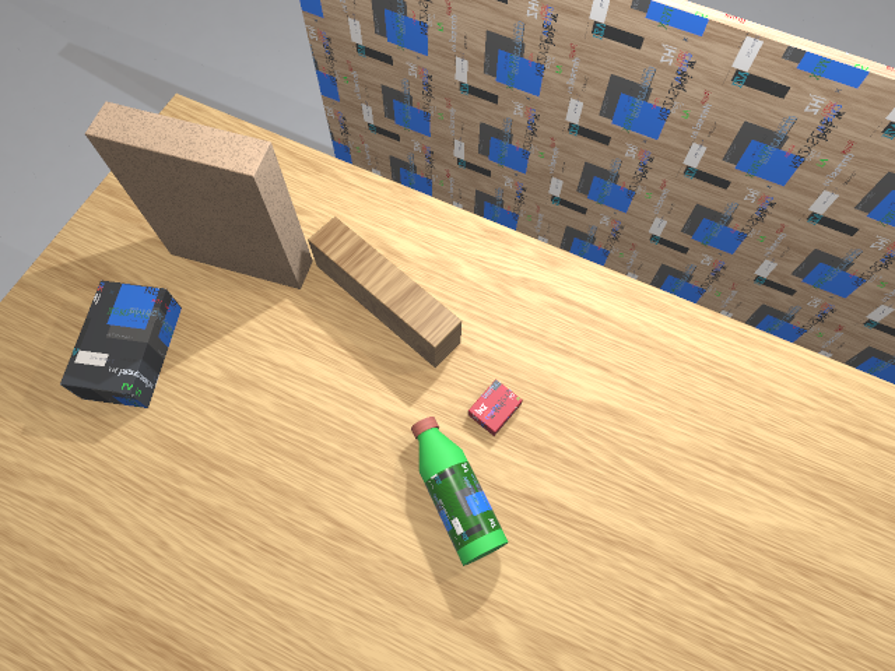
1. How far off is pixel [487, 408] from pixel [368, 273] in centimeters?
21.3 centimetres
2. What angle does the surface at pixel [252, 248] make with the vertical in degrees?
0°
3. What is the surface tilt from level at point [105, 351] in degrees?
0°
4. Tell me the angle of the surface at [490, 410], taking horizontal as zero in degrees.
0°
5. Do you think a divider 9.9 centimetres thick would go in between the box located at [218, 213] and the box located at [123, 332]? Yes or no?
no
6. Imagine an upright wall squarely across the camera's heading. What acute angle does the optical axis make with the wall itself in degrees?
24°
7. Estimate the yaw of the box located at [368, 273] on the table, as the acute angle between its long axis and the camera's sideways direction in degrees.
42°
